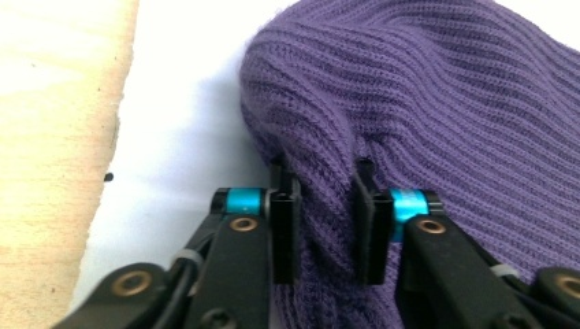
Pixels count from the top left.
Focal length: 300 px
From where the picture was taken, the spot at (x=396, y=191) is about 3.3 inches away.
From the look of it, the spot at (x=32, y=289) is 4.2 inches from the camera.
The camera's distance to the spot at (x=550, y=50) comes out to 5.6 inches.
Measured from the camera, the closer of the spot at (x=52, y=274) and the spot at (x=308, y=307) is the spot at (x=308, y=307).
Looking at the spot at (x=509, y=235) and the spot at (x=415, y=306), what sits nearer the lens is the spot at (x=415, y=306).
